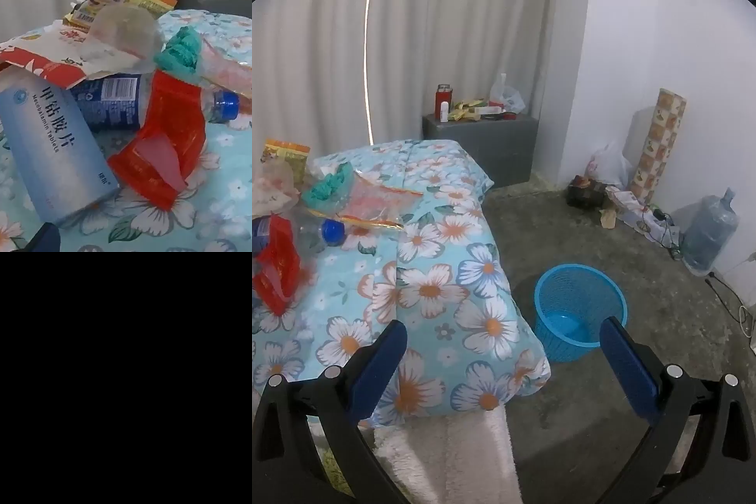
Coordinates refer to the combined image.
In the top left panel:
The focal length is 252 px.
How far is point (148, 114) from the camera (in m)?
0.23
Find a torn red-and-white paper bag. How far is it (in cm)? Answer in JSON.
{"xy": [24, 59], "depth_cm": 18.4}
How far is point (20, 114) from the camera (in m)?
0.20
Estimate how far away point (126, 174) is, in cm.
22.4
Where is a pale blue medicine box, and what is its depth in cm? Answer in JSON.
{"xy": [56, 145], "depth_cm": 20.1}
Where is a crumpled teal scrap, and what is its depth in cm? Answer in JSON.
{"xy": [179, 49], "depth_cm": 34.1}
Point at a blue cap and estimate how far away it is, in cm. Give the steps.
Location: (222, 105)
Opposite edges: (222, 123), (227, 91)
Apparent size = √((227 - 222)² + (123 - 91)²) = 32 px
Physical size ≈ 3.7 cm
Depth = focal length × physical size / apparent size = 252 × 3.7 / 32 = 29.1 cm
